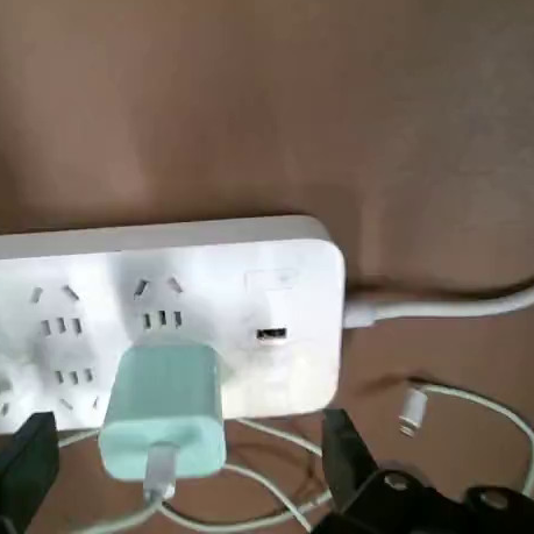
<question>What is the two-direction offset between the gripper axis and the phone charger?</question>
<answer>Left: 1.1 centimeters, up: 0.3 centimeters.</answer>
